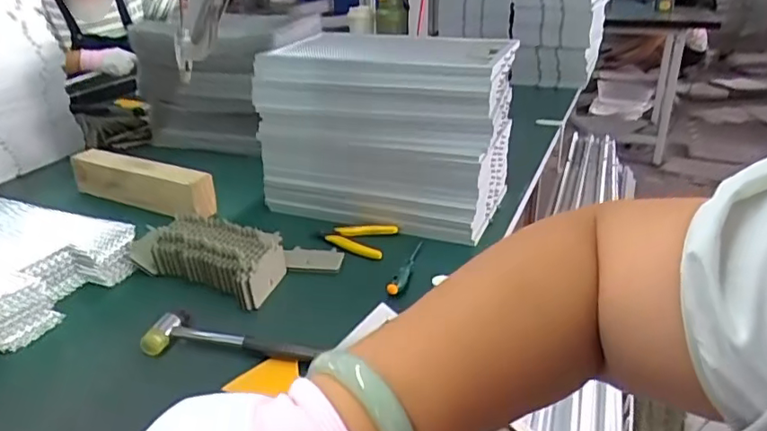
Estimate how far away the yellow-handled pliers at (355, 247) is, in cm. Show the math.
Edge pixels: (321, 233), (398, 233)
Actual size parallel to the image plane ≈ 10.4 cm
Size in the image = 398 - 321 = 77 px
Focal length ≈ 570 px
Depth = focal length * actual size / size in the image = 570 * 10.4 / 77 = 77.0 cm
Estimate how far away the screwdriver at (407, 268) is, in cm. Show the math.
Edge pixels: (422, 243), (386, 291)
Actual size parallel to the image plane ≈ 7.5 cm
Size in the image = sqrt((422 - 386)^2 + (291 - 243)^2) = 60 px
Depth = focal length * actual size / size in the image = 570 * 7.5 / 60 = 71.2 cm
